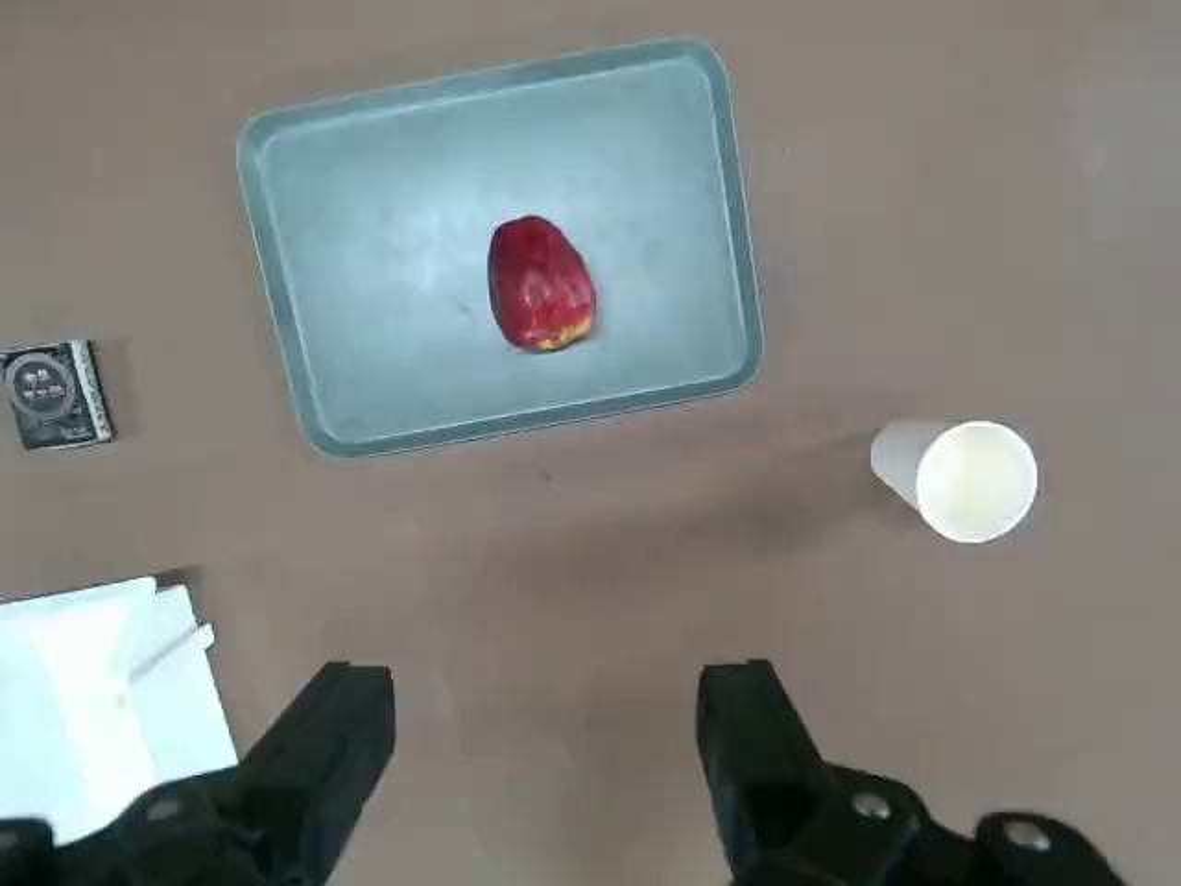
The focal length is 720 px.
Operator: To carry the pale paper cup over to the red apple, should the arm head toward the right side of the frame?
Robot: no
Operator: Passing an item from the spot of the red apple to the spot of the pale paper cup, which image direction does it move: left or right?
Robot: right
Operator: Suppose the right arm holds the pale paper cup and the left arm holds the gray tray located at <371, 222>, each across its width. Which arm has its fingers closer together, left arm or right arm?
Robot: right arm
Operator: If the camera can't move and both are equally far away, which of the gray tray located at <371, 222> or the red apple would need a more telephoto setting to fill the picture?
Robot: the red apple
